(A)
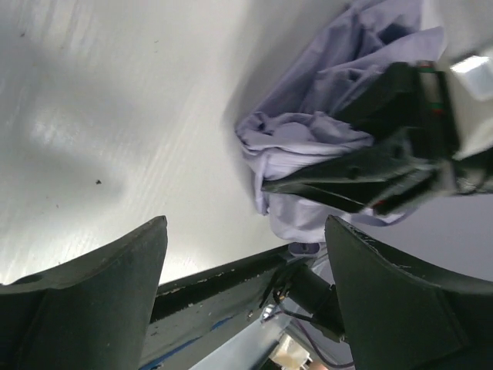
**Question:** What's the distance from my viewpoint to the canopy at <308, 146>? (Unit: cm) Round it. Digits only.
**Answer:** 19

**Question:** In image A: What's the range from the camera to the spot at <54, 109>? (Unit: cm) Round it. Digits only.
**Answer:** 11

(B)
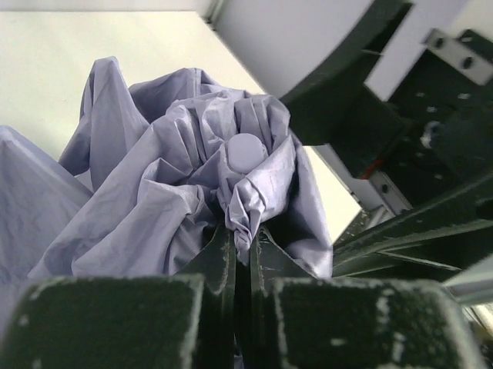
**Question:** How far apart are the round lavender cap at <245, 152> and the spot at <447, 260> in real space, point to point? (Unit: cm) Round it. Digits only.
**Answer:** 11

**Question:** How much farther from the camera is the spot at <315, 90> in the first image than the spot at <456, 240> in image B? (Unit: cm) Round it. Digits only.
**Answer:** 11

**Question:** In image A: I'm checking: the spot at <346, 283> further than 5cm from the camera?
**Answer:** yes

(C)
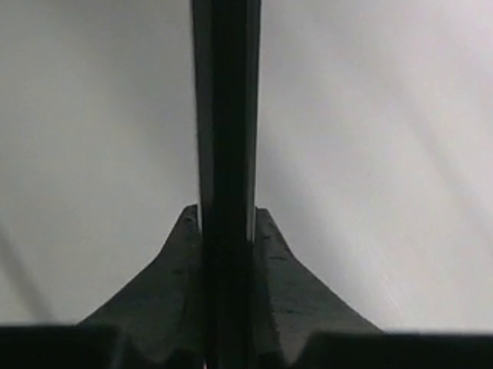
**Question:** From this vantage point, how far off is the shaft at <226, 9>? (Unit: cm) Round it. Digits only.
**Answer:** 8

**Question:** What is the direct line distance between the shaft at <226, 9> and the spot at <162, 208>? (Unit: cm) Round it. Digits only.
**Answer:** 20

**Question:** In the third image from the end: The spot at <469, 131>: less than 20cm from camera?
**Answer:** yes

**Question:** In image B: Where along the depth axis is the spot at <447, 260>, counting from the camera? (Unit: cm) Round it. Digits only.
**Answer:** 14

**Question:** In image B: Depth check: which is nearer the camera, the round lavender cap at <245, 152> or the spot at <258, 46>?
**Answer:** round lavender cap at <245, 152>

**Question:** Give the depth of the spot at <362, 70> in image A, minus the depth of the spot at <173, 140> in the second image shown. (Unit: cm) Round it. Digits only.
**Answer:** 9

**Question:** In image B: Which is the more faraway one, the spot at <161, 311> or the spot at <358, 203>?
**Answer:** spot at <358, 203>

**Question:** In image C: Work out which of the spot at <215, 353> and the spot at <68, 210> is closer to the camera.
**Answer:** spot at <215, 353>

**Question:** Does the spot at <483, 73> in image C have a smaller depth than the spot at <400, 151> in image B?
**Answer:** no

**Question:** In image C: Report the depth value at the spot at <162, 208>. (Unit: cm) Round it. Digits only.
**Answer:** 28

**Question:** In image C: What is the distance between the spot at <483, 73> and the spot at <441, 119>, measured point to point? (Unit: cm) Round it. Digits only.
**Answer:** 8

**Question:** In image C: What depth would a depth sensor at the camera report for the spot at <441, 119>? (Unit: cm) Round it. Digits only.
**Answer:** 40

